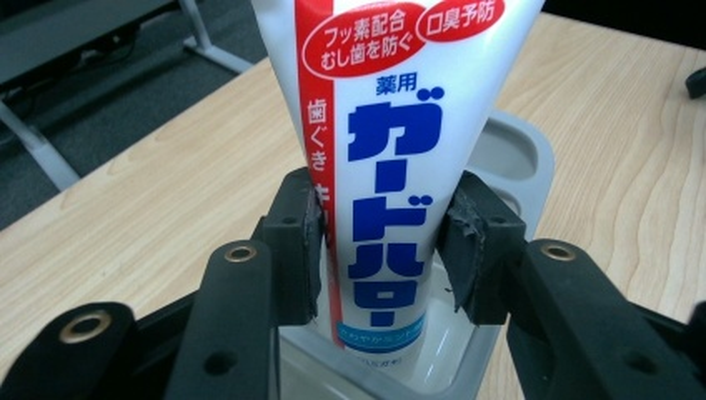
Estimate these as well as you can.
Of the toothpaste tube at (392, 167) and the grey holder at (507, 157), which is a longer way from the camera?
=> The grey holder
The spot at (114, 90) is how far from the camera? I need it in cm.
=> Approx. 151.4 centimeters
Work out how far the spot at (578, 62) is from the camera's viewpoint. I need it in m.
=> Approx. 0.362 meters
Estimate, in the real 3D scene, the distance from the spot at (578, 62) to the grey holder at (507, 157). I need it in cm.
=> Approx. 30.3 centimeters
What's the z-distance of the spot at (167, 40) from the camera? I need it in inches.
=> Approx. 68.9 inches
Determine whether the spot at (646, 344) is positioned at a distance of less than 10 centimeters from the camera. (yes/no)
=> Yes
